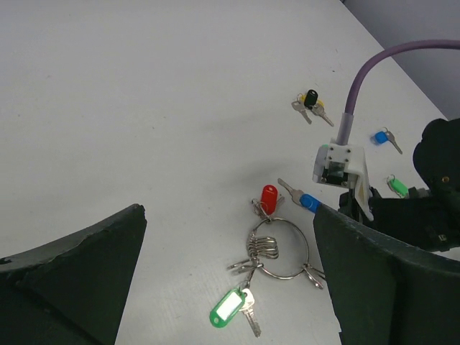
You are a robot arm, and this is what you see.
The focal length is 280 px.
Prompt: Suppose the image is mirrored so that its left and right trade places. Is the blue cap at column 309, row 201 then on the right or left side?
Response: left

Prompt: A person faces the camera. To push the blue cap at column 309, row 201 toward the green-tagged key at column 223, row 313, which way should they slide it, their right or left?
Response: right

